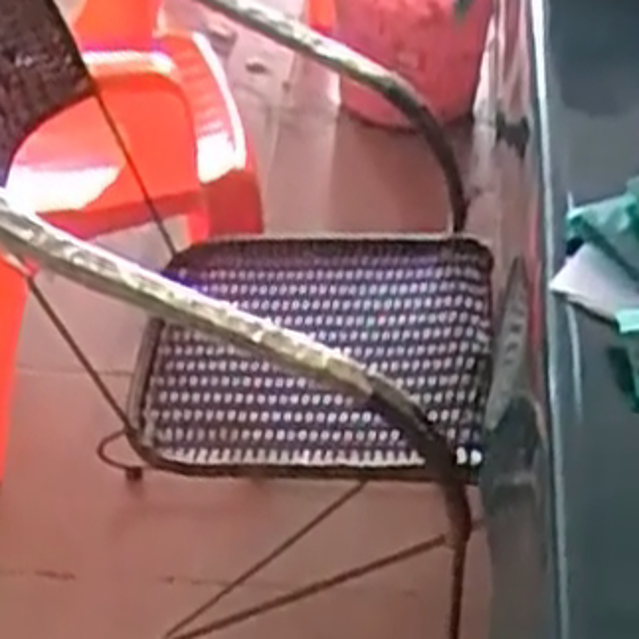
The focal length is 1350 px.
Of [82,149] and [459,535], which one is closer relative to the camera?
[459,535]

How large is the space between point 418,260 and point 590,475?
58.3 centimetres

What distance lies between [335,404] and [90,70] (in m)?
0.50

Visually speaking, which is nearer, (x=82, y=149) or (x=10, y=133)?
(x=10, y=133)

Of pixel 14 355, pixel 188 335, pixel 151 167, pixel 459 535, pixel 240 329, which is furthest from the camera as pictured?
pixel 14 355

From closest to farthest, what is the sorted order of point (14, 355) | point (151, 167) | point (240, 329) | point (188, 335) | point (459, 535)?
point (240, 329)
point (459, 535)
point (188, 335)
point (151, 167)
point (14, 355)

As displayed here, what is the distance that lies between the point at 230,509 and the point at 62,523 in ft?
0.81

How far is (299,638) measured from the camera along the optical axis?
4.987 ft

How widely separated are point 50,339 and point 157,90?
0.46m

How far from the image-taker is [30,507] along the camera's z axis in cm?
183.3

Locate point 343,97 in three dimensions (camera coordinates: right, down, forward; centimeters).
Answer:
(4.7, -42.5, 264.7)

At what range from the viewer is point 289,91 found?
2.72 metres

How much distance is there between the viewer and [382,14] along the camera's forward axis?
2705 mm

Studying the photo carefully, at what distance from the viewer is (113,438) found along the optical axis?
1.83 m

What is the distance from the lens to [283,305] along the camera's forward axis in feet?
5.35

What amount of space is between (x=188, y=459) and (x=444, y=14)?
1.37 metres

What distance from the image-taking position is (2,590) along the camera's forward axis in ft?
5.84

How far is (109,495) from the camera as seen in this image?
72.14 inches

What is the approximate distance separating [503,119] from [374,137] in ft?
3.85

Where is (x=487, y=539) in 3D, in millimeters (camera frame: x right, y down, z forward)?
(155, 202, 1222)

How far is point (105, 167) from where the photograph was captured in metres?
1.59

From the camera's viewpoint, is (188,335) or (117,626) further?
(117,626)

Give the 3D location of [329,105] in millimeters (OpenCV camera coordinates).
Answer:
(20, -409, 2639)
